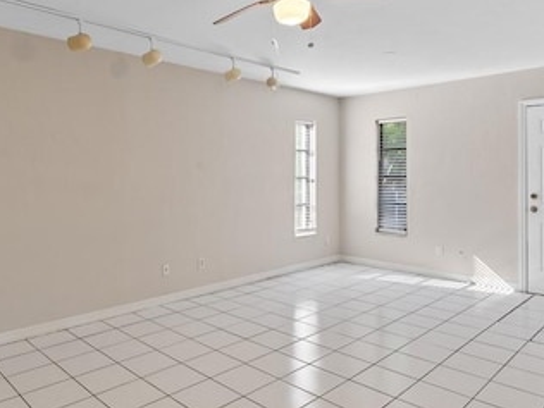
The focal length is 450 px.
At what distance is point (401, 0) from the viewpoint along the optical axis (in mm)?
3107

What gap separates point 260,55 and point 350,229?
347cm

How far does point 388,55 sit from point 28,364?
421cm

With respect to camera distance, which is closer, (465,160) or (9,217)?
(9,217)

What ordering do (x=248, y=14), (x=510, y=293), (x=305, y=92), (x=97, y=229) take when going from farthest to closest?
(x=305, y=92)
(x=510, y=293)
(x=97, y=229)
(x=248, y=14)

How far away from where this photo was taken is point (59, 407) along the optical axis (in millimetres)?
2700

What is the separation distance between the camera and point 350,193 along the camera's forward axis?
706cm

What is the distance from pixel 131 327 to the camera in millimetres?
4071

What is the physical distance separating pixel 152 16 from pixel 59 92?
122cm

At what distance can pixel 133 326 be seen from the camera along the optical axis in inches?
162

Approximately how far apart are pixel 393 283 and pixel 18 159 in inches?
178

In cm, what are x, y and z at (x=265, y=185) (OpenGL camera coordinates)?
(-11, 27, -594)

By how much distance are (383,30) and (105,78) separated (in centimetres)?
260

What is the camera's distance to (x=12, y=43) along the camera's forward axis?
3.54m

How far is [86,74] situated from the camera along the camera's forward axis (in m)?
4.04

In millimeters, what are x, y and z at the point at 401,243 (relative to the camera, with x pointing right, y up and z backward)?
(1796, -527, -6524)

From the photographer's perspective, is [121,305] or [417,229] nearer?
[121,305]

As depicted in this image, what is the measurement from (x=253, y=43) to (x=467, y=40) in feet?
6.33

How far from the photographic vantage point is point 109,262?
170 inches

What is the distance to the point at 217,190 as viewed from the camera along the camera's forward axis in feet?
17.4

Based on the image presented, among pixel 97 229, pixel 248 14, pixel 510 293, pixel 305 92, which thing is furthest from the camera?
pixel 305 92

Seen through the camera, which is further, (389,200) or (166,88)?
(389,200)

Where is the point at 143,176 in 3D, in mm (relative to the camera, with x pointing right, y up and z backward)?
(-1357, 301, -4558)
